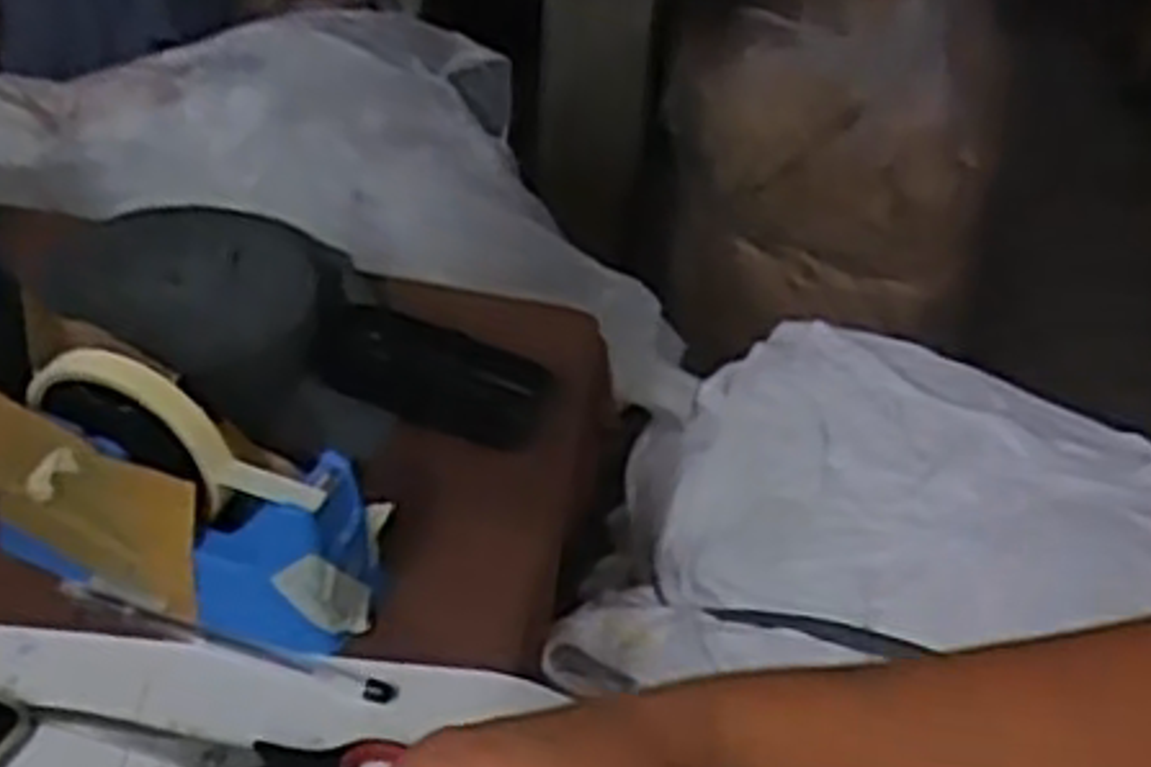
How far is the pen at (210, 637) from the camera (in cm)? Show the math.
Opposite edges: (68, 603), (396, 698)
True size parallel to the image plane ≈ 13.7 cm
Size in the image = sqrt((396 - 68)^2 + (698 - 603)^2) = 341 px
Focal length ≈ 1440 px
Depth = focal length * true size / size in the image = 1440 * 13.7 / 341 = 57.9 cm
